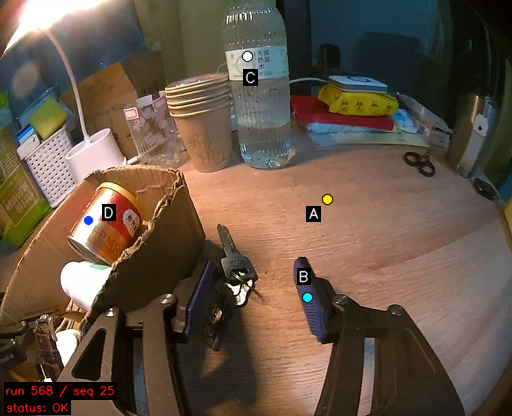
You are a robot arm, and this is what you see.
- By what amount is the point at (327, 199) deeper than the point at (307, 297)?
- 0.100 m.
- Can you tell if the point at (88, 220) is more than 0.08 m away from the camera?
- Yes.
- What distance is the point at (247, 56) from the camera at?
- 0.137 m.
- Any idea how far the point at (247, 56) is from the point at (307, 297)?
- 0.191 m.
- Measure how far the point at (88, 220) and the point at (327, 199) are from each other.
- 0.218 m.
